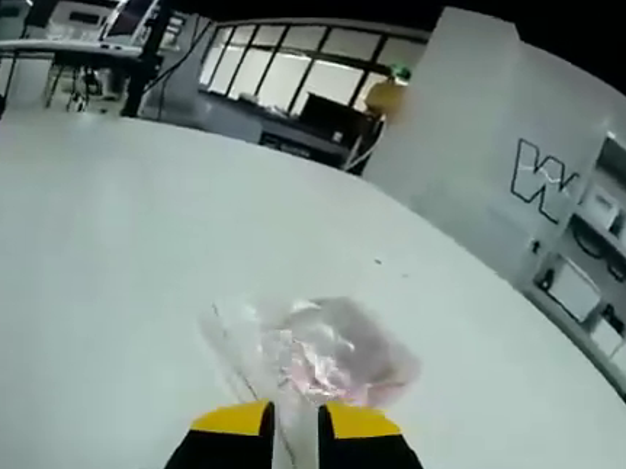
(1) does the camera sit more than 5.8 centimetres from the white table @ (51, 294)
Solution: yes
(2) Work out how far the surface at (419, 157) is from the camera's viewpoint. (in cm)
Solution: approximately 257.0 centimetres
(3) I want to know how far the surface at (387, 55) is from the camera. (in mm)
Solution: approximately 3330 millimetres
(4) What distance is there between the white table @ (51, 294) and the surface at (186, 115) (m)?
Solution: approximately 2.701 metres
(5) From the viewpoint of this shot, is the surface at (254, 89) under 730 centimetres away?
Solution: yes
